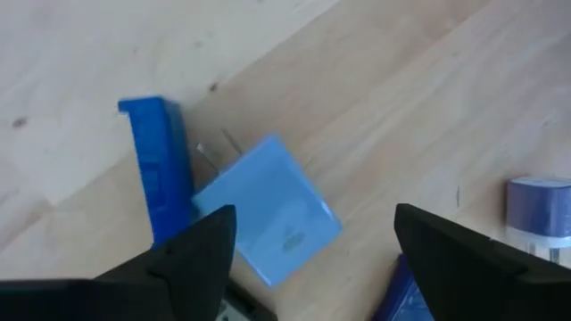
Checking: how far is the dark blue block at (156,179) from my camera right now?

approx. 0.102 m

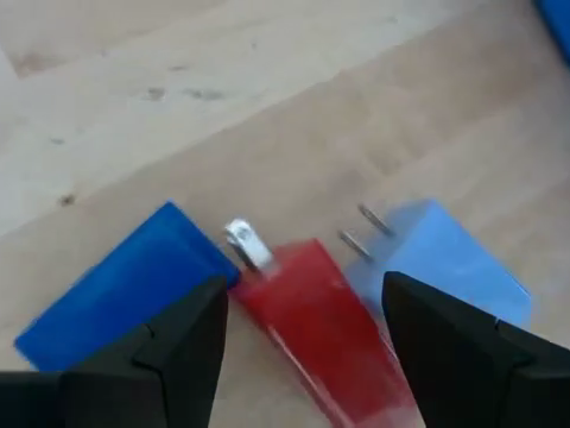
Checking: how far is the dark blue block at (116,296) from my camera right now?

approx. 0.110 m

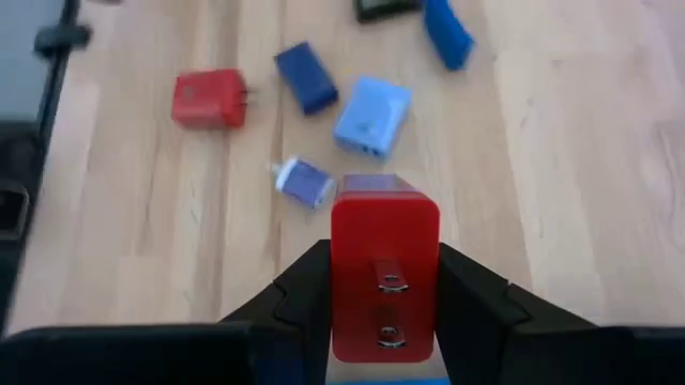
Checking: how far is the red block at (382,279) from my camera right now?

approx. 0.081 m

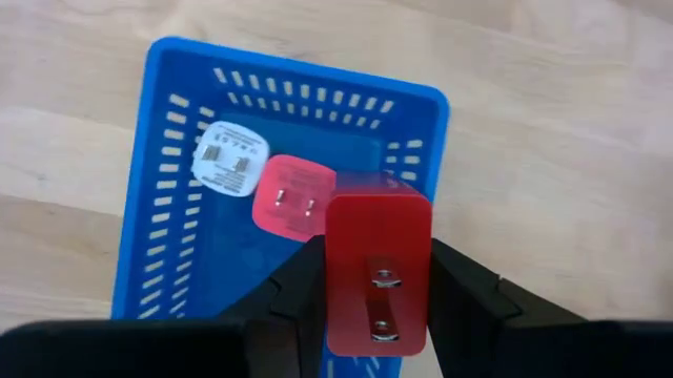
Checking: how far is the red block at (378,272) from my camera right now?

approx. 0.082 m

